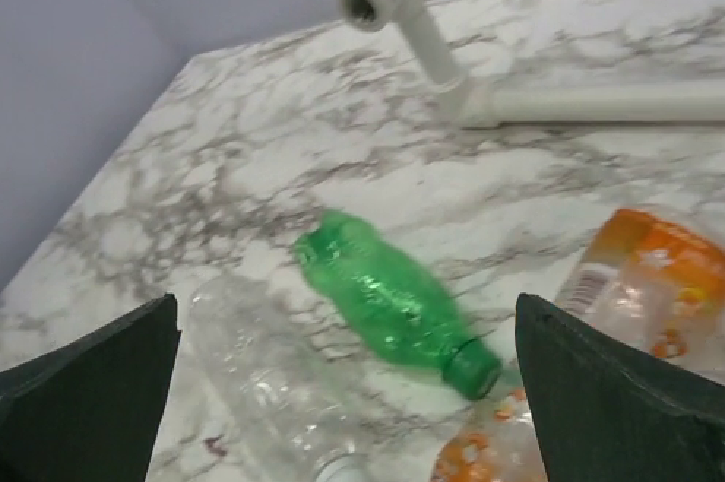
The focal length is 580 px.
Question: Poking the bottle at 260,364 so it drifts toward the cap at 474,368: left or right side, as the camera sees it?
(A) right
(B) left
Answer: B

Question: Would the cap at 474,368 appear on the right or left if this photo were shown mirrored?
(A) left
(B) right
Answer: A

